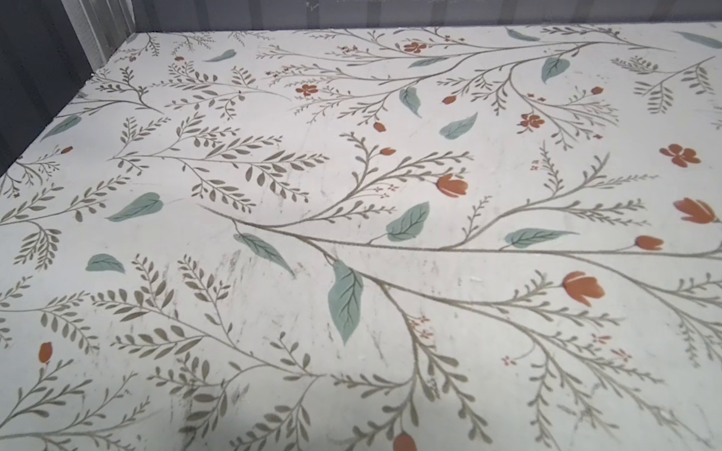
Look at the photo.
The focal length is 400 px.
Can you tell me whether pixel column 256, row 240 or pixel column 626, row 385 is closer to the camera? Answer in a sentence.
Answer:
That would be pixel column 626, row 385.
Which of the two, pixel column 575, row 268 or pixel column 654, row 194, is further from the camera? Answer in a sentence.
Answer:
I'd go with pixel column 654, row 194.
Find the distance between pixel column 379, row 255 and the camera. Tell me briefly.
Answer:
Roughly 7.8 inches.
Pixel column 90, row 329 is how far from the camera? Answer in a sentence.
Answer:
It's about 6.3 inches away.
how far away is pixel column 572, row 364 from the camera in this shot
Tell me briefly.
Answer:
Around 6.6 inches.
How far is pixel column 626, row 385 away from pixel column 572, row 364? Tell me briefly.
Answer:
Looks like 0.7 inches.
